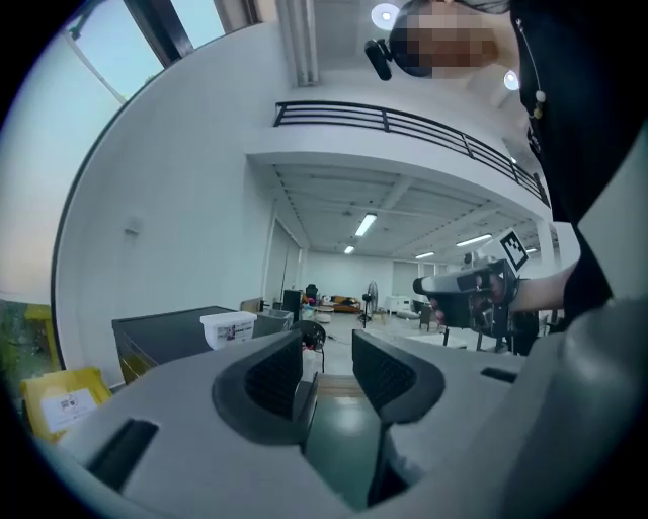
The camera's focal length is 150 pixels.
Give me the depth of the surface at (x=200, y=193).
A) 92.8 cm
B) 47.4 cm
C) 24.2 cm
A
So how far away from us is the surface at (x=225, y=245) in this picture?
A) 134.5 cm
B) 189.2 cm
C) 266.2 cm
A
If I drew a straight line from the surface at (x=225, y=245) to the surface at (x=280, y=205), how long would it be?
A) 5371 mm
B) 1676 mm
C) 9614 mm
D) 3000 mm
B
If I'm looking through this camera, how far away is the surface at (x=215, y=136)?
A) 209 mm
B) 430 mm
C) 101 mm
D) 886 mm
D
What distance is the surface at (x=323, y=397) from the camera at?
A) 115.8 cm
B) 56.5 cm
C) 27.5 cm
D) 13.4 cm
A
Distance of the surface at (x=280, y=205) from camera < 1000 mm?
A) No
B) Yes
A
